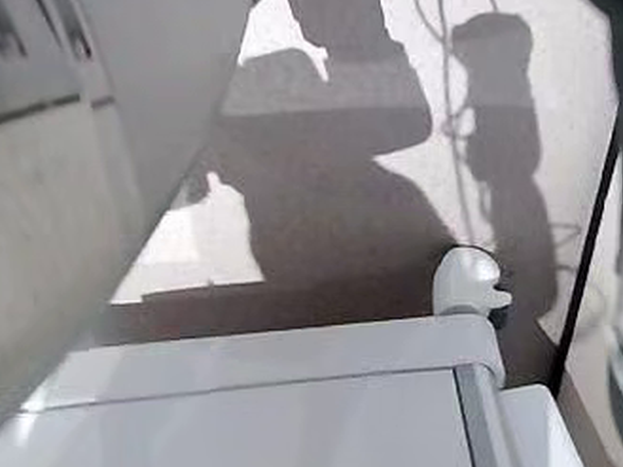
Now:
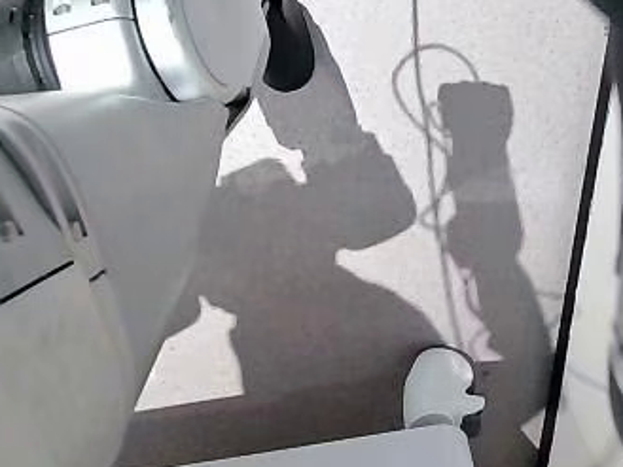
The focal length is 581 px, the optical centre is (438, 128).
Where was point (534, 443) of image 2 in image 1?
[553, 339]
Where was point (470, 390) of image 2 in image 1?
[498, 286]
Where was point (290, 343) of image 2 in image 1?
[325, 235]
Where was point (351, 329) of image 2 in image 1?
[383, 225]
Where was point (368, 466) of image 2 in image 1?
[399, 346]
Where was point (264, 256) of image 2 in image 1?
[299, 151]
